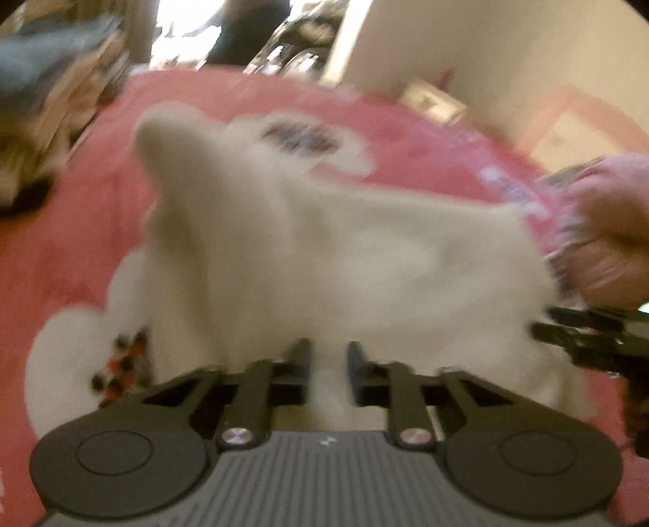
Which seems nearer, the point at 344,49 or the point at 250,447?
the point at 250,447

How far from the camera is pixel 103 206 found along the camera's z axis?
0.727ft

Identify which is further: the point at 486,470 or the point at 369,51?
the point at 369,51

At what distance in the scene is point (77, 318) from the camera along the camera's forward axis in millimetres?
150

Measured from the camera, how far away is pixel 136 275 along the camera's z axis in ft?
0.63

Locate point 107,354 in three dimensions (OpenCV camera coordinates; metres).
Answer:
(-0.136, 0.049, 0.145)

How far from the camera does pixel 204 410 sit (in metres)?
0.07

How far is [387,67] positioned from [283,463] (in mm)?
1865

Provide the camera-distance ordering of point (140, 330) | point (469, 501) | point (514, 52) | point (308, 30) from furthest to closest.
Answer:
1. point (308, 30)
2. point (514, 52)
3. point (140, 330)
4. point (469, 501)

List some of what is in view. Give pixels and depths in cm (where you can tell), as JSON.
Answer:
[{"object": "pink blanket", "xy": [81, 223], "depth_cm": 19.9}, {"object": "white garment", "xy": [325, 243]}, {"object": "small box", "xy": [430, 101], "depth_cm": 138.7}]

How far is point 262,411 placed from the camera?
6.5 cm

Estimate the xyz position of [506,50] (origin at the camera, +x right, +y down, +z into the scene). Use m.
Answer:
(1.018, -1.278, 1.117)

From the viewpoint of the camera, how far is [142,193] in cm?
25.2

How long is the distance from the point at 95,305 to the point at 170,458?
0.576 ft

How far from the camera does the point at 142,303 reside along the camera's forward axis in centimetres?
17.9

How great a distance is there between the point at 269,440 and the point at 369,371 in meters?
0.05

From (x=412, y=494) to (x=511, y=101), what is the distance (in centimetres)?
181.8

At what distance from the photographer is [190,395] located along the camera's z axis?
2.67 inches
